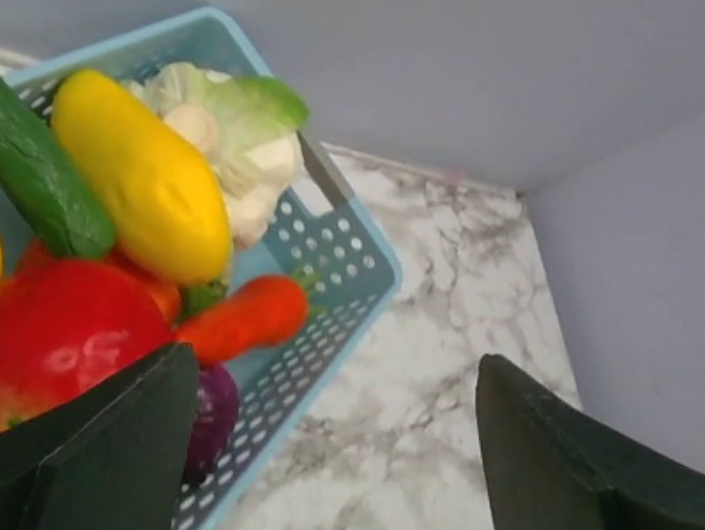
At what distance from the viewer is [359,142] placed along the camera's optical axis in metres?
0.61

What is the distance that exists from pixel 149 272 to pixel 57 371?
0.10 metres

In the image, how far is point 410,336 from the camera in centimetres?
57.8

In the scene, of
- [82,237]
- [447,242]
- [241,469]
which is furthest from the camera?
[447,242]

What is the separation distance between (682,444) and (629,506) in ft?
2.37

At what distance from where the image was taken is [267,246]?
19.17 inches

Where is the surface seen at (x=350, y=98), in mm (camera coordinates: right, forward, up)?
(-1, 544, 130)

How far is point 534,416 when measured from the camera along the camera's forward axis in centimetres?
10.3

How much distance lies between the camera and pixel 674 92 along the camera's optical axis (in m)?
0.65

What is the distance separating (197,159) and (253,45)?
165 mm

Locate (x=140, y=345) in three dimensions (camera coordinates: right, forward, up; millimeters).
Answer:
(-81, 265, -31)

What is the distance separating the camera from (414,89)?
55.2 centimetres

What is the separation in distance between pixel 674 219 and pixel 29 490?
0.75m

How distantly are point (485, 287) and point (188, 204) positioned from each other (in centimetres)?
42.7

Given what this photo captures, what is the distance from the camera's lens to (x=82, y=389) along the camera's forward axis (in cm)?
24.3

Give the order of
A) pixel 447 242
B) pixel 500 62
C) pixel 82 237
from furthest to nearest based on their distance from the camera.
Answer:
pixel 447 242
pixel 500 62
pixel 82 237

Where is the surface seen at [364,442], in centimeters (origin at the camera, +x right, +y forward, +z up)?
(0.9, 49.9, -12.9)

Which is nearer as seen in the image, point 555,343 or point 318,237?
point 318,237

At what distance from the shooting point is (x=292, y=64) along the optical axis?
0.49m

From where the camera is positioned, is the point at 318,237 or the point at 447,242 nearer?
the point at 318,237

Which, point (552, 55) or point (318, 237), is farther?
point (552, 55)

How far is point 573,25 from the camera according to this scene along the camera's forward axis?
510 millimetres

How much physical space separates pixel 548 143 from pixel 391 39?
279 mm
